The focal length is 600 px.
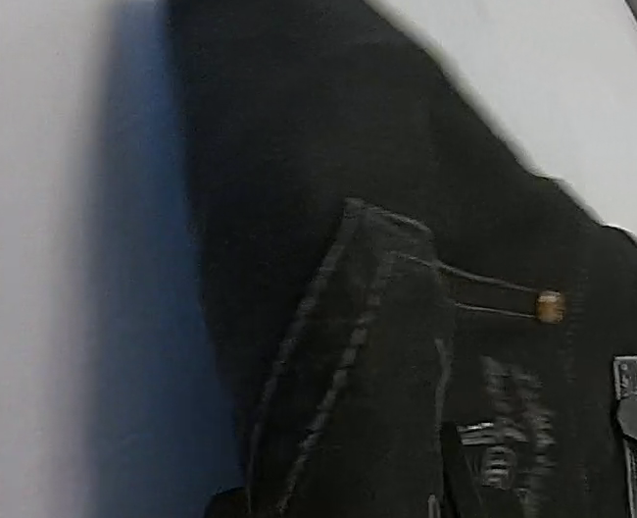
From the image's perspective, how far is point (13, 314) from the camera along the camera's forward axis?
13.1 centimetres

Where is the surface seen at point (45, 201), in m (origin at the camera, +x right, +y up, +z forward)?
(-0.070, 0.015, 0.145)

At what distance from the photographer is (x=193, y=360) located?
0.530ft

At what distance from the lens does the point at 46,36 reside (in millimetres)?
156

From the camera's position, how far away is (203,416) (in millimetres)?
158

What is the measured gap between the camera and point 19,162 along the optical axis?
14.2cm

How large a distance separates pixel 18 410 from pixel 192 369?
51 millimetres

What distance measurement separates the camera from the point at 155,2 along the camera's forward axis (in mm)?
189

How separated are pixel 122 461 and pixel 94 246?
5.5cm

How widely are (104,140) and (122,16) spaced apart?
4.7 centimetres

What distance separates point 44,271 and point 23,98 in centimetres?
4.8

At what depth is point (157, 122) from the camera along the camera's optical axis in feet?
0.580

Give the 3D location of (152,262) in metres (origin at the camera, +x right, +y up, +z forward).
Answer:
(-0.045, -0.001, 0.162)

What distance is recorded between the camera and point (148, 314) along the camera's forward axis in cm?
15.6

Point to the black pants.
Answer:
(339,284)

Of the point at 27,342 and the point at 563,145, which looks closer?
the point at 27,342

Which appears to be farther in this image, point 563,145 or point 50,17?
point 563,145
